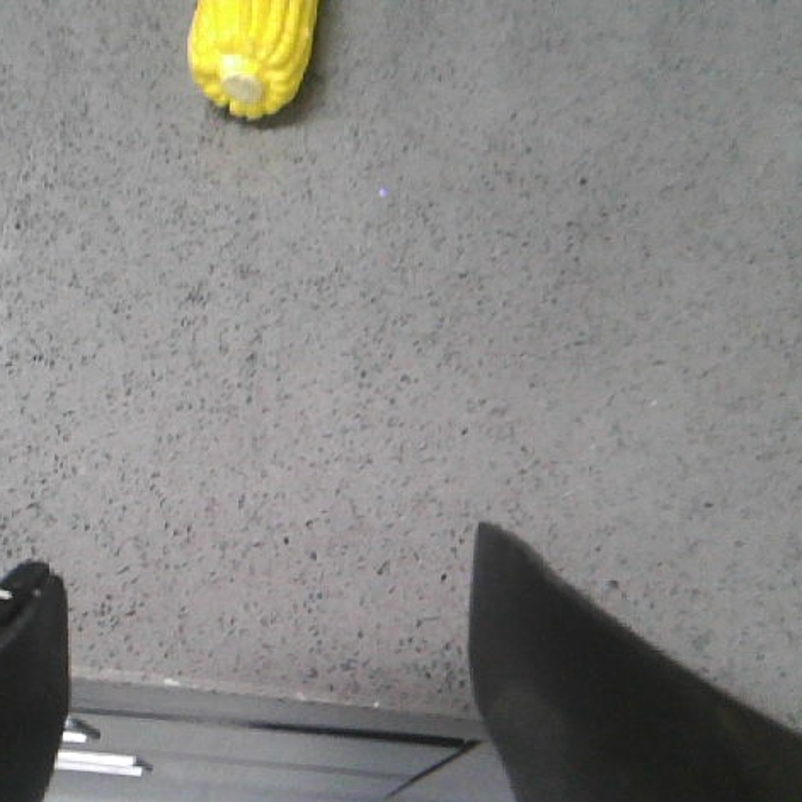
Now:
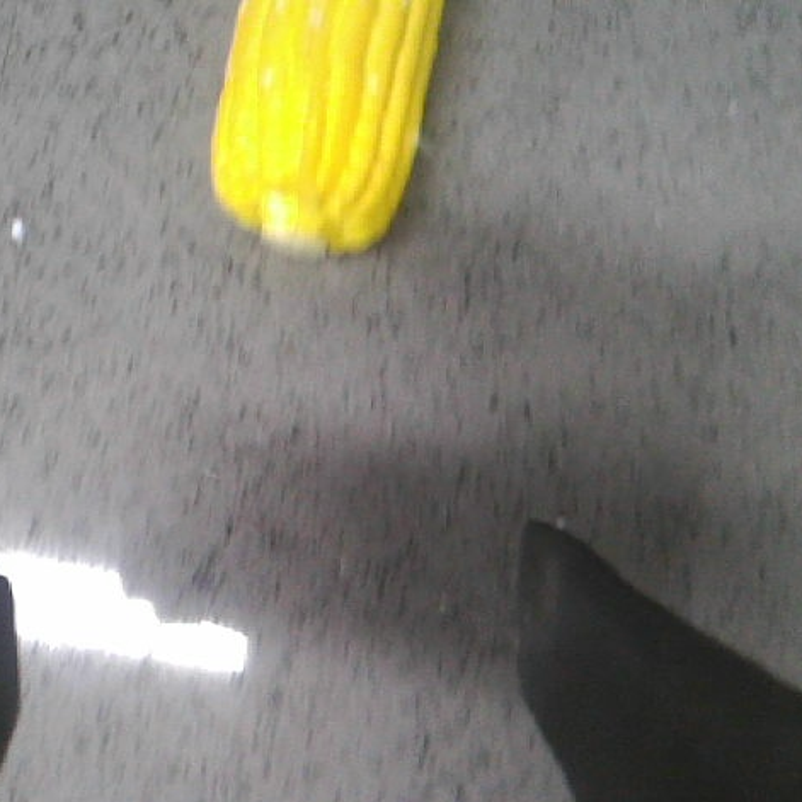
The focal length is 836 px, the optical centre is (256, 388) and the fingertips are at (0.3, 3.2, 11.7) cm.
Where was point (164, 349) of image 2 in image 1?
[161, 182]
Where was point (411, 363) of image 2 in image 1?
[325, 178]
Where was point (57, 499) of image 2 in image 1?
[90, 263]
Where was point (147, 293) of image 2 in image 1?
[149, 156]
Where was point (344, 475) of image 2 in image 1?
[288, 236]
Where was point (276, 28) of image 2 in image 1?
out of view
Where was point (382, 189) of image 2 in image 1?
[289, 49]
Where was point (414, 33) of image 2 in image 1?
out of view
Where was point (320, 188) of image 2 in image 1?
[252, 40]
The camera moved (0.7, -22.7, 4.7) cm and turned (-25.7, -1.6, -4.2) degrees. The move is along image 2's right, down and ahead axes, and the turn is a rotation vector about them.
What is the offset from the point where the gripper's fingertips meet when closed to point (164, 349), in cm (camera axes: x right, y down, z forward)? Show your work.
In image 1: (161, 182)
Lens distortion: small
With the camera's turn undone = (161, 182) rotated by (25.7, 1.6, 4.2) degrees = (199, -309)
Shift in y = -309 - 349 = -658 px
Pixels from centre = -309 - 388 = -697 px
Depth = (focal length * move down - pixels from centre * move ahead) / shift = (836 * (-22.7) - (-697) * 4.7) / (-658) = (-18977.2 - (-3275.9)) / (-658) = -15701.3 / (-658) = 23.9 cm
Right of the camera = (x - centre x) * depth / focal length = (164 - 256) * 23.9 / 836 = -2.6 cm
Down from the camera = (y - centre y) * depth / focal length = (349 - 388) * 23.9 / 836 = -1.1 cm
From the fingertips = (right, down, depth) - fingertips = (-2.6, -1.1, 23.9) - (0.3, 3.2, 11.7) = (-2.9, -4.3, 12.2) cm
Between the fingers? no
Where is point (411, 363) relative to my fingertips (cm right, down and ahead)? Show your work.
In image 1: (325, 178)
Lens distortion: small
With the camera's turn undone = (325, 178) rotated by (25.7, 1.6, 4.2) degrees = (406, -301)
Shift in y = -301 - 363 = -664 px
Pixels from centre = -301 - 388 = -689 px
Depth = (focal length * move down - pixels from centre * move ahead) / shift = (836 * (-22.7) - (-689) * 4.7) / (-664) = (-18977.2 - (-3238.3)) / (-664) = -15738.9 / (-664) = 23.7 cm
Right of the camera = (x - centre x) * depth / focal length = (411 - 256) * 23.7 / 836 = 4.4 cm
Down from the camera = (y - centre y) * depth / focal length = (363 - 388) * 23.7 / 836 = -0.7 cm
From the fingertips = (right, down, depth) - fingertips = (4.4, -0.7, 23.7) - (0.3, 3.2, 11.7) = (4.1, -3.9, 12.0) cm
Between the fingers? no
